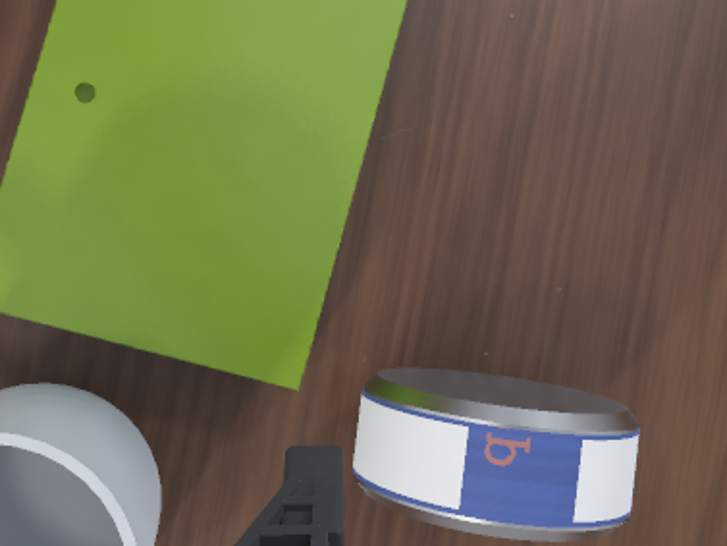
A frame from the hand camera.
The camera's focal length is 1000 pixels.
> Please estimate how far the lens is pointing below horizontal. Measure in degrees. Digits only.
82
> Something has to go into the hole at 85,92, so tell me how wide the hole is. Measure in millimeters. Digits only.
6
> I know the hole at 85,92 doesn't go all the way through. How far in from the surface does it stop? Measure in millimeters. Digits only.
3
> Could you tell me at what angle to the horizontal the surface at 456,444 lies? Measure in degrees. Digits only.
29
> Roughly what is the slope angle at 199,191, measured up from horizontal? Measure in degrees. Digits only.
0
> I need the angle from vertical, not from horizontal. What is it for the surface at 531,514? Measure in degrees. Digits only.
89
